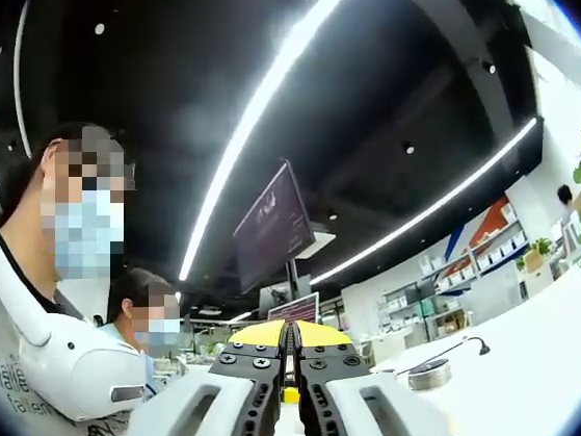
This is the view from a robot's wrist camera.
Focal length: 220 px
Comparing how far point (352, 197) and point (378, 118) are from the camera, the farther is point (352, 197).
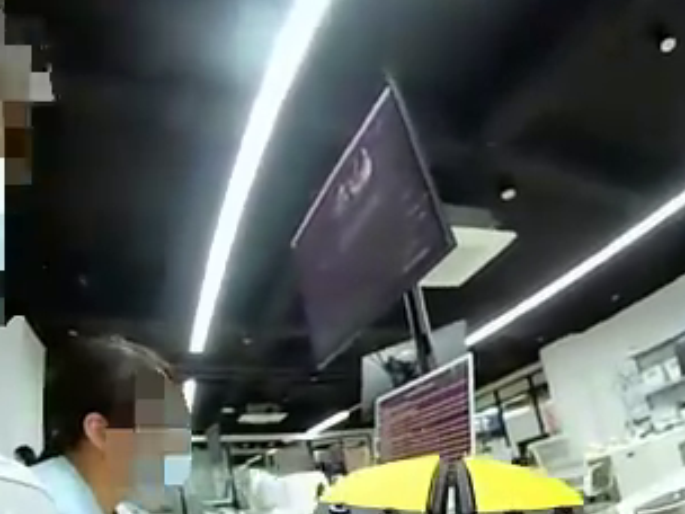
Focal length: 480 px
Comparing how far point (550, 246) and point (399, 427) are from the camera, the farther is point (550, 246).
